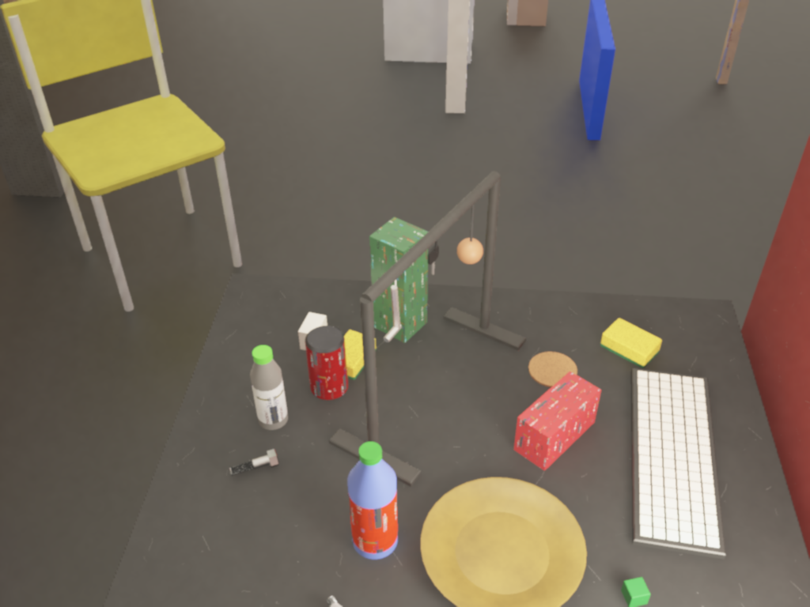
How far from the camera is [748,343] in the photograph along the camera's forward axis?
5.467 feet

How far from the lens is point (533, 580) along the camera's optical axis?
1.20m

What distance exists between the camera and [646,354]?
149.5 centimetres

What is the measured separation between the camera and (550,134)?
3.46 m

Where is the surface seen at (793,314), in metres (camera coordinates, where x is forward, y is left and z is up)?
(1.445, -0.664, -0.020)

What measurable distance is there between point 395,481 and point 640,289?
176.8 centimetres

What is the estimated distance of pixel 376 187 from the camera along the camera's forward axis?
317.4cm

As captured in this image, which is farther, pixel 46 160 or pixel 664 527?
pixel 46 160

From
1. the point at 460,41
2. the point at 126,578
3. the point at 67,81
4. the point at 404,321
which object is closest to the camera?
the point at 126,578

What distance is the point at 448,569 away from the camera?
1.20m

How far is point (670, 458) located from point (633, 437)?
6.7 centimetres

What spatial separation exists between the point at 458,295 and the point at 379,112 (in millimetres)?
2106

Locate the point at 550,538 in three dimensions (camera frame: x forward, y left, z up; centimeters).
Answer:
(124.5, -21.4, -34.6)

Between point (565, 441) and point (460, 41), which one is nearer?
point (565, 441)

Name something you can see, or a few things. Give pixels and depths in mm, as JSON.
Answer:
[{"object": "bottle", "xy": [372, 503], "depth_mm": 1140}, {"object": "box", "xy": [556, 420], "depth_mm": 1319}]

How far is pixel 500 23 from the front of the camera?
4.29 metres

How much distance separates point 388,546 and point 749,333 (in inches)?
34.65

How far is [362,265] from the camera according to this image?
2821mm
